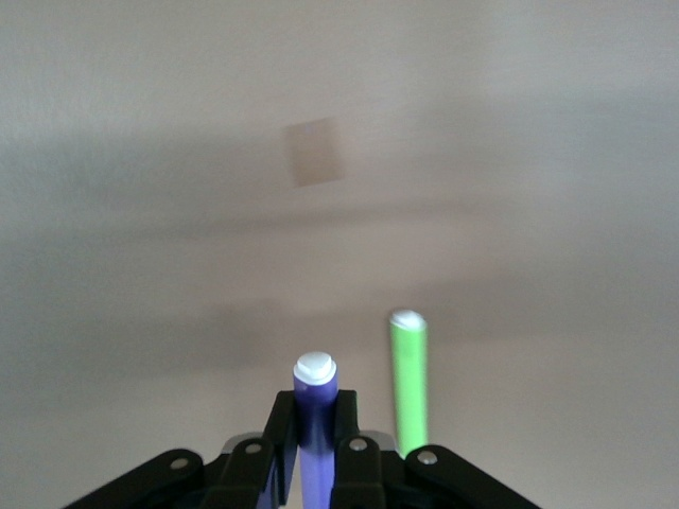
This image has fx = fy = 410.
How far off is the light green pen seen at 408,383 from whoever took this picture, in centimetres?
23.3 centimetres
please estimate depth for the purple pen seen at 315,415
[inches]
5.5 inches
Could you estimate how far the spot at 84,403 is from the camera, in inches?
9.1 inches
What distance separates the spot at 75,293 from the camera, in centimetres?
21.0 centimetres
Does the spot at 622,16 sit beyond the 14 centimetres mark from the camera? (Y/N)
Y
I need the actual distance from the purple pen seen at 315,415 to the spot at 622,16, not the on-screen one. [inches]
8.6 inches
